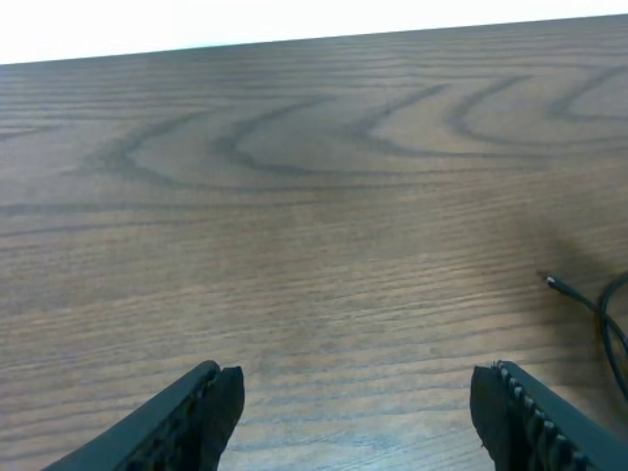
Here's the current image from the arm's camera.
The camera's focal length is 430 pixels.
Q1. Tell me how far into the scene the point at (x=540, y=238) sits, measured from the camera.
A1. around 34.6 cm

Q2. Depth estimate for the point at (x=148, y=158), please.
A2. around 35.6 cm

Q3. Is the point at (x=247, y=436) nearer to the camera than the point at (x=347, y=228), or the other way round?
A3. the point at (x=247, y=436)

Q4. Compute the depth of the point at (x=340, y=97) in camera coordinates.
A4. around 37.9 cm

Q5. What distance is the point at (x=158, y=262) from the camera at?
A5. around 33.1 cm

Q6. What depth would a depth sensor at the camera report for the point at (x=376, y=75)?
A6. around 38.7 cm

